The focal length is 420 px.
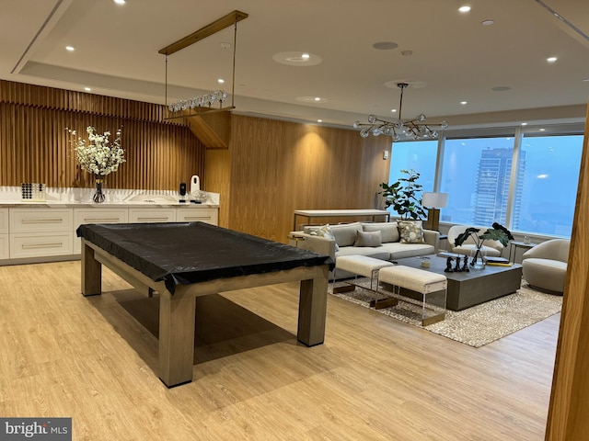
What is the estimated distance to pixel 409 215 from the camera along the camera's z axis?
9555mm

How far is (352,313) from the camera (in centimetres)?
451

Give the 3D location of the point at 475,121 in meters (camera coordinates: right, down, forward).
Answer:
(3.24, -1.77, 7.52)

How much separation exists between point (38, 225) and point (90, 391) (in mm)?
4185

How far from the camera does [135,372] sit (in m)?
3.01

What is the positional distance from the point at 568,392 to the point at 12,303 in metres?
4.82

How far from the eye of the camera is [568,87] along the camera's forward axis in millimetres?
5156

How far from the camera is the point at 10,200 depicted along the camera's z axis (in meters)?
6.12

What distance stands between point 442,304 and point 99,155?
5.32m

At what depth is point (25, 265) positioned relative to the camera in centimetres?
600

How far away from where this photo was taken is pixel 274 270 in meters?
3.20

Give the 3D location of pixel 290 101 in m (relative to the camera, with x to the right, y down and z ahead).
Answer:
(-0.07, -2.01, 7.10)

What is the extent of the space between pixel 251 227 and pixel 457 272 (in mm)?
3682

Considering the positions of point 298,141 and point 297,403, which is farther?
point 298,141

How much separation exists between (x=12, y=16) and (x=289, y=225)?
5.50 m

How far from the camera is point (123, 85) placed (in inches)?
227

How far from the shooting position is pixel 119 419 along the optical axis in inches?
96.1

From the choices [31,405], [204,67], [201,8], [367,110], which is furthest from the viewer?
[367,110]

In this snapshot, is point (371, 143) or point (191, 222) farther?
point (371, 143)

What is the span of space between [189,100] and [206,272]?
213cm

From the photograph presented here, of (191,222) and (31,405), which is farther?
(191,222)

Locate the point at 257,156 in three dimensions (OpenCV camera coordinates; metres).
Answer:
(-0.66, -1.13, 7.43)

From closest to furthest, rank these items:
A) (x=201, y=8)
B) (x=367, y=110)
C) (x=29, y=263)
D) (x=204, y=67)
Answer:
(x=201, y=8) < (x=204, y=67) < (x=29, y=263) < (x=367, y=110)
